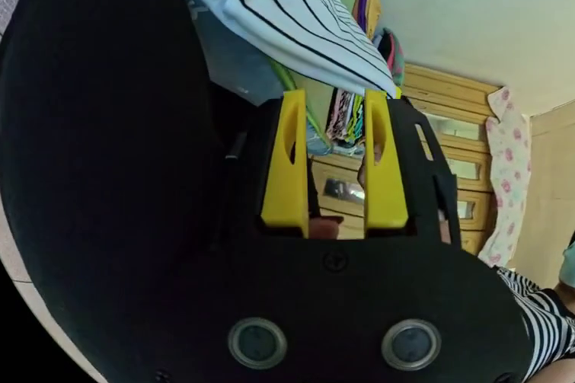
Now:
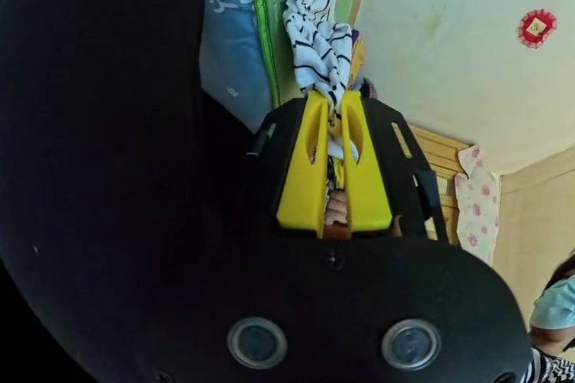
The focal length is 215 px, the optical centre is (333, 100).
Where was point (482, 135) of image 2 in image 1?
[511, 77]
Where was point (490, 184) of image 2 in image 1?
[521, 127]
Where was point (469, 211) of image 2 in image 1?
[502, 156]
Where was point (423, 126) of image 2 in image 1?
[450, 70]
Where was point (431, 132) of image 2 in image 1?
[458, 77]
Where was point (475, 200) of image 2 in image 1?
[507, 145]
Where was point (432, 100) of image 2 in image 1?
[458, 43]
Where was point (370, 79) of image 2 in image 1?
[390, 28]
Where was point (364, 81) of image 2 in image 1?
[384, 31]
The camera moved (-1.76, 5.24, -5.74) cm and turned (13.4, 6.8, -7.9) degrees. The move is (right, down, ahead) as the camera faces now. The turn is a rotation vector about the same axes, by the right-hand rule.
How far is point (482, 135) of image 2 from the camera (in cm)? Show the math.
Match in image 1: (511, 77)
Lens distortion: too large to triangulate
Depth by eye ≈ 189.2 cm
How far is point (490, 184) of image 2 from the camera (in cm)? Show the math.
Match in image 1: (521, 127)
Lens distortion: too large to triangulate
Depth by eye ≈ 183.3 cm
